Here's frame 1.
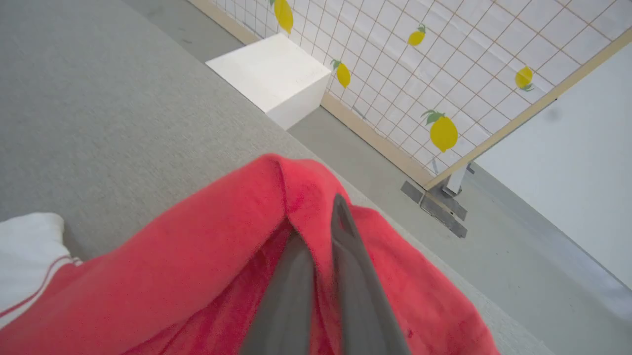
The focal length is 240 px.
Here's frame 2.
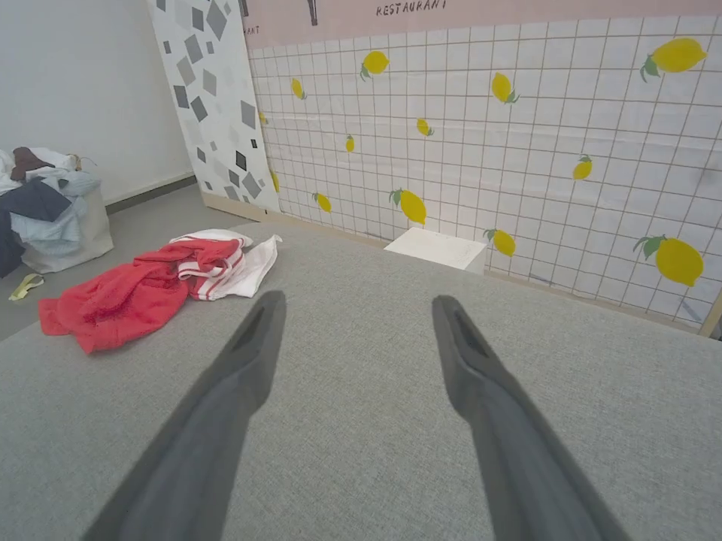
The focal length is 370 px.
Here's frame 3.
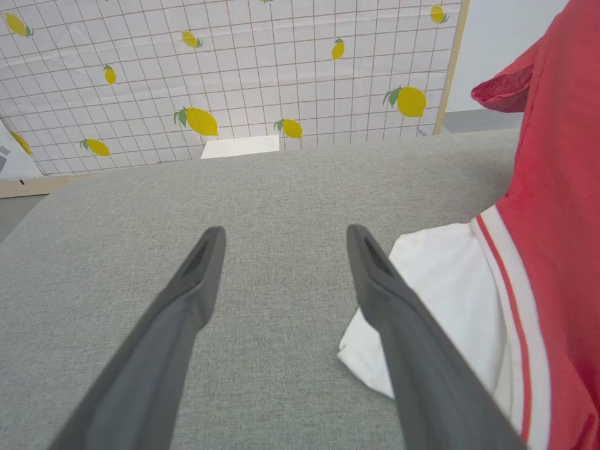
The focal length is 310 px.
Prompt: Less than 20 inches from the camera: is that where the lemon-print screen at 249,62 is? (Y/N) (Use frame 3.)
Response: N.

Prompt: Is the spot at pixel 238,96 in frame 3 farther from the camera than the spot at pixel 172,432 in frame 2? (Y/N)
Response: Y.

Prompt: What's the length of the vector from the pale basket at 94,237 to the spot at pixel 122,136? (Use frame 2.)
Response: 24.7 inches.

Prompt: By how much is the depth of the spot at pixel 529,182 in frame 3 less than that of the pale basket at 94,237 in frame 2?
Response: 47.1 inches.

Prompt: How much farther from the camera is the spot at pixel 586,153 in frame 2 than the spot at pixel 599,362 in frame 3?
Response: 22.7 inches.

